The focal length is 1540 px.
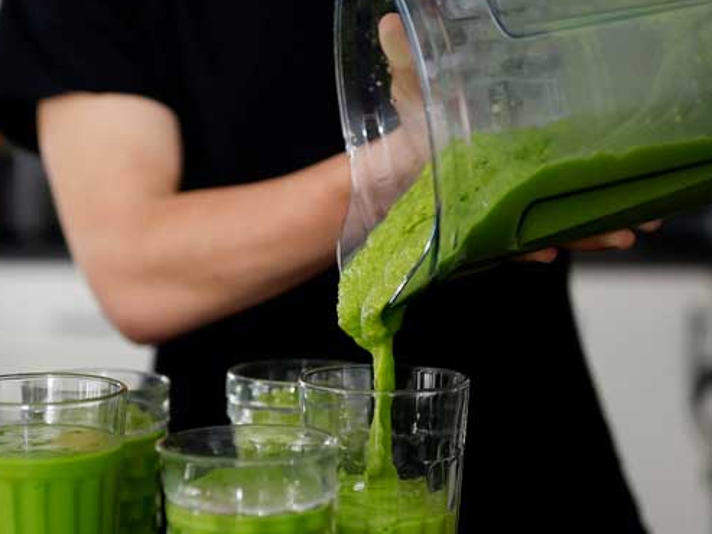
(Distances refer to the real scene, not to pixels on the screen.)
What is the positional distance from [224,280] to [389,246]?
0.39 m

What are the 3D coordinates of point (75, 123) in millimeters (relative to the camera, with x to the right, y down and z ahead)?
(-251, -129, 1370)

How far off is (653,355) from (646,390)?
2.7 inches

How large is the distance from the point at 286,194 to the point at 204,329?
0.93ft

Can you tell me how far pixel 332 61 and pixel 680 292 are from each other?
5.66ft

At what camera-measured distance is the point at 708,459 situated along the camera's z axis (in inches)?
114

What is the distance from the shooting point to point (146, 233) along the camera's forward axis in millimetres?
1303

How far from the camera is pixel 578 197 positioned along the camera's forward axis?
2.83ft

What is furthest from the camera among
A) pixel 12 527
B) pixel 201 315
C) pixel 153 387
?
pixel 201 315

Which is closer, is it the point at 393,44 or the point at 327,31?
the point at 393,44

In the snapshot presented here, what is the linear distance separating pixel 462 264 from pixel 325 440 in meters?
0.14

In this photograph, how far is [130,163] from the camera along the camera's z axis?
1.36 meters

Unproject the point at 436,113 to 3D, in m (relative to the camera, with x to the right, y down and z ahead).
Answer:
(0.04, -0.08, 0.79)

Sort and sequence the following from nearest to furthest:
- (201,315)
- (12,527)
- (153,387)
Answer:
(12,527)
(153,387)
(201,315)

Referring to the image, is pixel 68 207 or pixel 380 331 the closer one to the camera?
pixel 380 331

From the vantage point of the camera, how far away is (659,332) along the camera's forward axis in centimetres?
303

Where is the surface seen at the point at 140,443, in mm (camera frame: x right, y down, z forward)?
(-128, 106, 912)

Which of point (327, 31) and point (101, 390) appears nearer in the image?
point (101, 390)

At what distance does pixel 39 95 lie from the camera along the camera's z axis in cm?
136

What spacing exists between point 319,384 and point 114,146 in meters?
0.55

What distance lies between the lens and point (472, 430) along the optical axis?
1402 millimetres

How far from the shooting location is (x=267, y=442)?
782 mm

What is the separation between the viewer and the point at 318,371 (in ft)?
2.92
